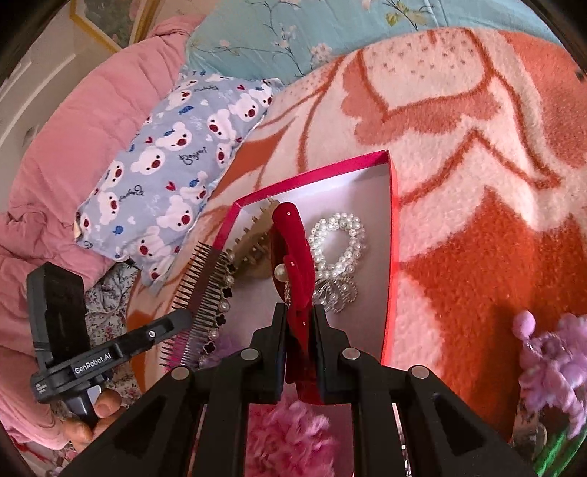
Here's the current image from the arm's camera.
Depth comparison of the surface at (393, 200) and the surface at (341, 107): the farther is the surface at (341, 107).
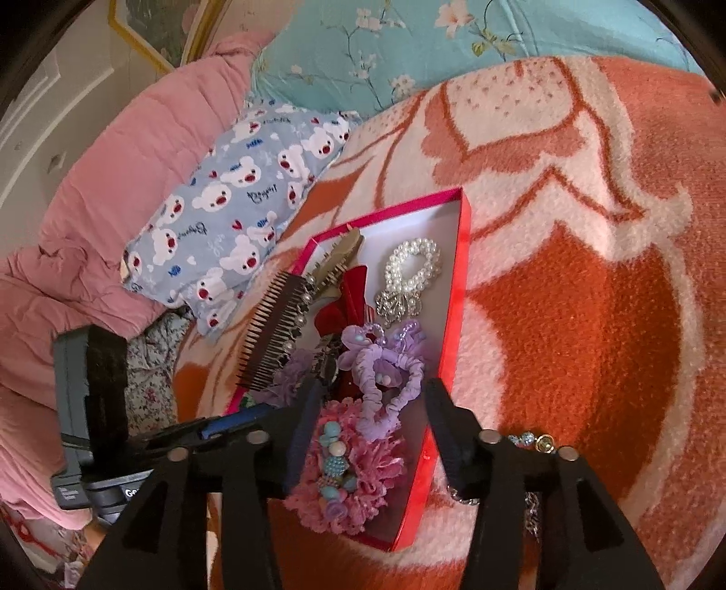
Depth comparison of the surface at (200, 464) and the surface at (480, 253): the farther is the surface at (480, 253).
